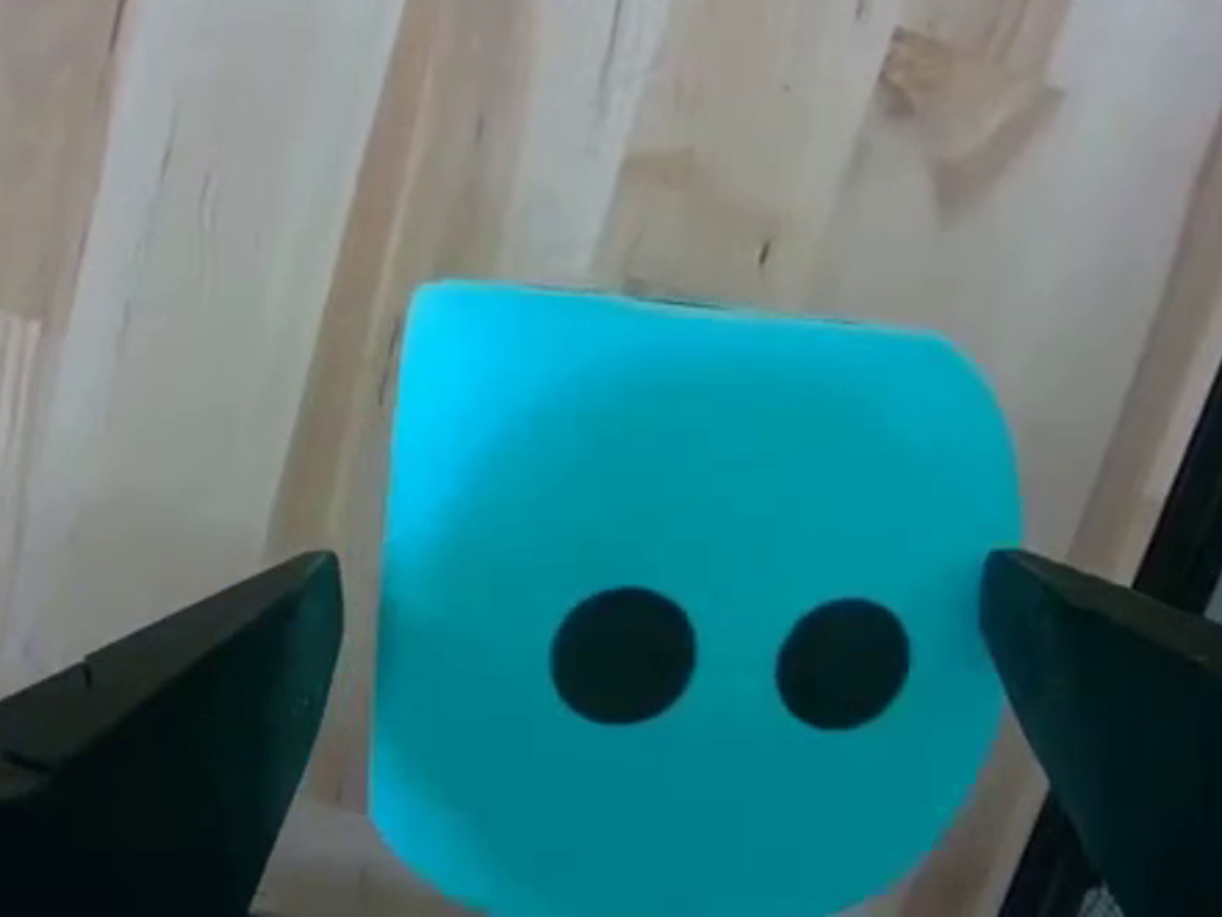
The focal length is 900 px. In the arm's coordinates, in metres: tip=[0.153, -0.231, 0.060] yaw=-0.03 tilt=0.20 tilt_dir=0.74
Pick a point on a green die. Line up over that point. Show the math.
Green die: pixel (691, 558)
Spot straight below the gripper: (667, 582)
Offset right in the image: about 0.001 m
Offset up in the image: about 0.007 m
Image right, in the arm's axes = (cos(yaw), sin(yaw)) = (cos(-0.03), sin(-0.03)) = (1.000, -0.030)
Image up, in the arm's axes = (-sin(yaw), cos(yaw)) = (0.030, 1.000)
Move = offset right * image right + offset up * image up = 0.001 * (1.000, -0.030) + 0.007 * (0.030, 1.000) = (0.001, 0.007) m
Target = tip + move = (0.153, -0.231) + (0.001, 0.007) = (0.154, -0.224) m
Length of the move = sqrt(0.001^2 + 0.007^2) = 0.007 m
Lined up to begin with (within 0.02 m)? 0.007 < 0.02, so yes
